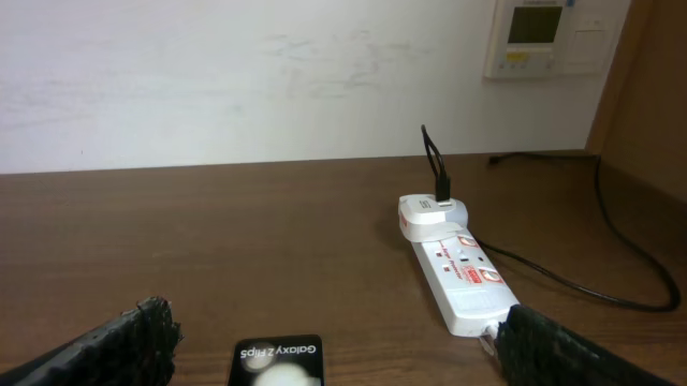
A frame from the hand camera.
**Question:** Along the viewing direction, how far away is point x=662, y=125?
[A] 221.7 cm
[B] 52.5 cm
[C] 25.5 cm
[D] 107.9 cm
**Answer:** B

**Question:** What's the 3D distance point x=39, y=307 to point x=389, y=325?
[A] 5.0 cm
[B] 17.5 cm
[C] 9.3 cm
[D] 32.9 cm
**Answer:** D

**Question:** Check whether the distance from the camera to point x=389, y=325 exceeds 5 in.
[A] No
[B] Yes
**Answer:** B

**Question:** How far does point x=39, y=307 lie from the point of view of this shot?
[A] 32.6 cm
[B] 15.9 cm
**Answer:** A

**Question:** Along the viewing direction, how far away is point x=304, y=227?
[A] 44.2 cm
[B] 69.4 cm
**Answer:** A

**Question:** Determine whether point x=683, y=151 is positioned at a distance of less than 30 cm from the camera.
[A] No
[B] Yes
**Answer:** A

